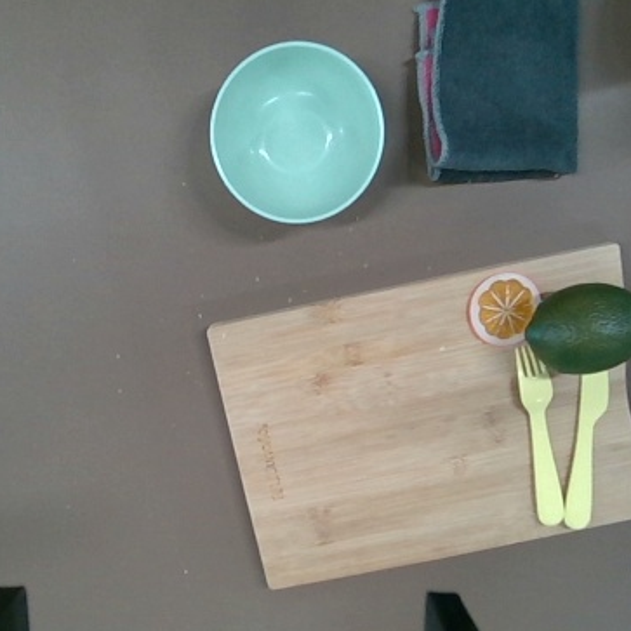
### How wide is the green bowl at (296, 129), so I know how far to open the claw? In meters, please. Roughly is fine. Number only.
0.12

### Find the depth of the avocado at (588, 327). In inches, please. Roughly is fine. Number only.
19

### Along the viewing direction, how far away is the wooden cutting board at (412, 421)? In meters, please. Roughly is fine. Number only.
0.55

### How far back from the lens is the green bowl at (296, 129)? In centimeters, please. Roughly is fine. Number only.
50

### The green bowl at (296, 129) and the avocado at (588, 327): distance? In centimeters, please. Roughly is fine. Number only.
26

